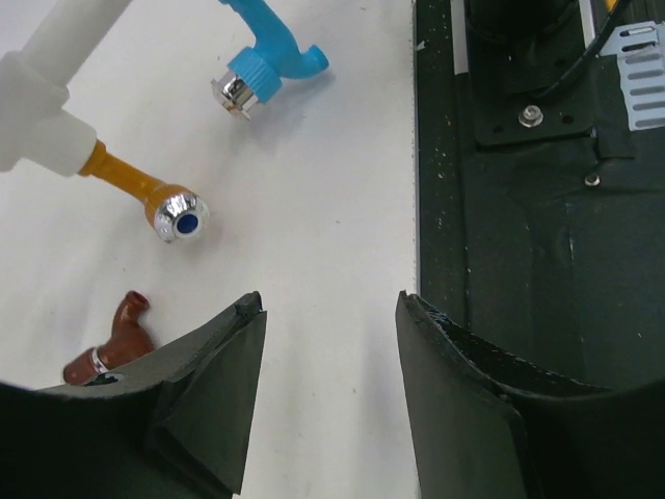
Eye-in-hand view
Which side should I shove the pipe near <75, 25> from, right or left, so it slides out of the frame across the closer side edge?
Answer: right
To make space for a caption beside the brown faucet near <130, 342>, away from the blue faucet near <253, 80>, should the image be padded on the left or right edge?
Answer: left
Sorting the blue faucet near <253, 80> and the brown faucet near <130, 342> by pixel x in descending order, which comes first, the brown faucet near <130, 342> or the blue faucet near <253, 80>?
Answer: the blue faucet
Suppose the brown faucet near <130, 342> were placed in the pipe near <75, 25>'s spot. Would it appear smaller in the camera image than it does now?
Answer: no
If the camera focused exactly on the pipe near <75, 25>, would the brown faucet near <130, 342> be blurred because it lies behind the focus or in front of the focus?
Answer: behind the focus
